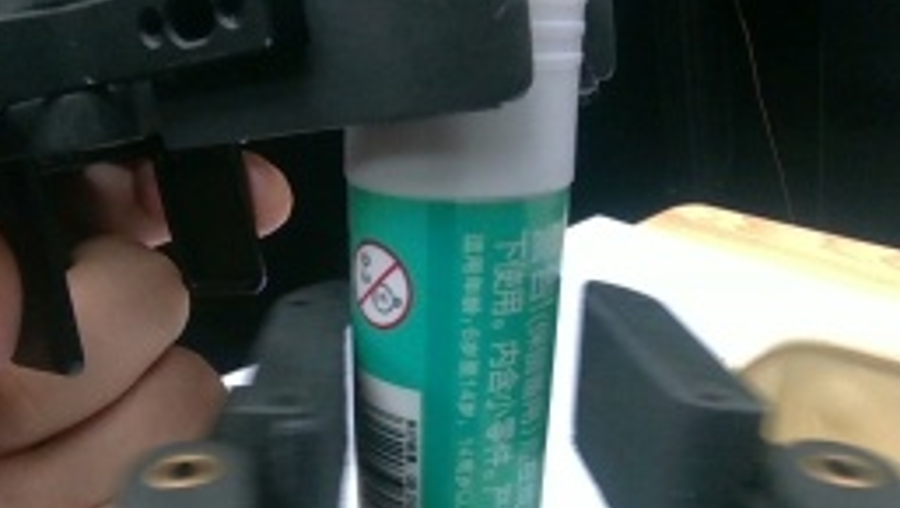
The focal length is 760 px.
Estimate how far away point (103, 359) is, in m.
0.131
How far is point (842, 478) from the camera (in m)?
0.067
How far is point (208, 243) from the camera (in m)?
0.147
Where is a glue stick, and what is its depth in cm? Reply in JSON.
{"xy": [460, 180], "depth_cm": 7.7}
